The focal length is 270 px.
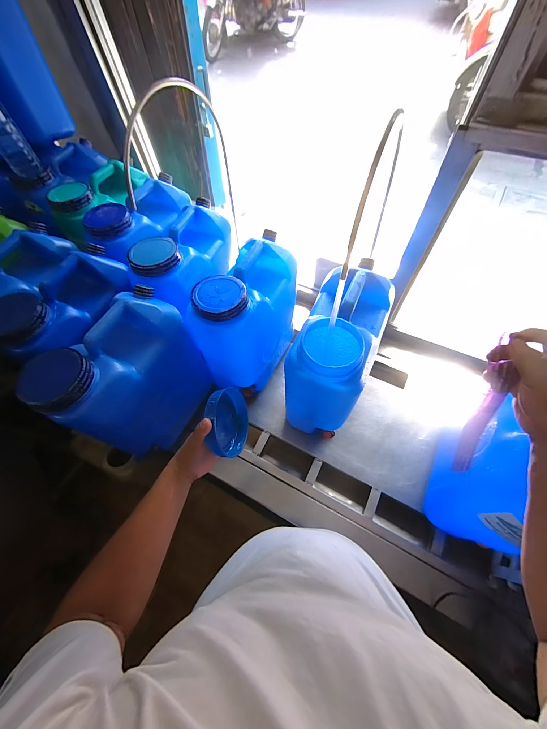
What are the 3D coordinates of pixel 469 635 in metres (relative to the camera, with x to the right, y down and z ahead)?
(0.448, 0.622, 0.628)

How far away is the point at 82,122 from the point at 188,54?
2.553 feet

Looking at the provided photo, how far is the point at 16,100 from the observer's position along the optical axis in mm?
858

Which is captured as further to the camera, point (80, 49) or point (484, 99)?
point (80, 49)

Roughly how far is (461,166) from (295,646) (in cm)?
78.9

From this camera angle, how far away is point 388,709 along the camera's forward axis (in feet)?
0.590

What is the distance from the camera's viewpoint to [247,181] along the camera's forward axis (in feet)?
5.821

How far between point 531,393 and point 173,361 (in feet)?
2.164

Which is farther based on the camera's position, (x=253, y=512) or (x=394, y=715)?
(x=253, y=512)

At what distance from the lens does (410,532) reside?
773 millimetres

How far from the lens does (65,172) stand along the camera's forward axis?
100.4 centimetres

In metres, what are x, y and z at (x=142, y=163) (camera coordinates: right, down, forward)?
(-0.486, -0.747, 1.019)

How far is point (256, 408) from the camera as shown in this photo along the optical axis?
91.6 centimetres

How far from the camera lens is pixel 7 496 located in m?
1.033

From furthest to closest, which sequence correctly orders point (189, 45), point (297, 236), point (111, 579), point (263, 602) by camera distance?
point (297, 236) → point (189, 45) → point (111, 579) → point (263, 602)

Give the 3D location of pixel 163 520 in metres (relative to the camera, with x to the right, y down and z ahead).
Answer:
(-0.171, 0.243, 0.426)

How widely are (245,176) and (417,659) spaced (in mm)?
2131

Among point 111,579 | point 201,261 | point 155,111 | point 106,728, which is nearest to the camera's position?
point 106,728

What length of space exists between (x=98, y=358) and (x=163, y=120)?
130.5cm

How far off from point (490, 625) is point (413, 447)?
40.1 cm

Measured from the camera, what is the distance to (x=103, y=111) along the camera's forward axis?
1.486 m

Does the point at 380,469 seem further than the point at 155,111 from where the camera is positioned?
No

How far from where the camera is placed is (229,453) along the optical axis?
510mm
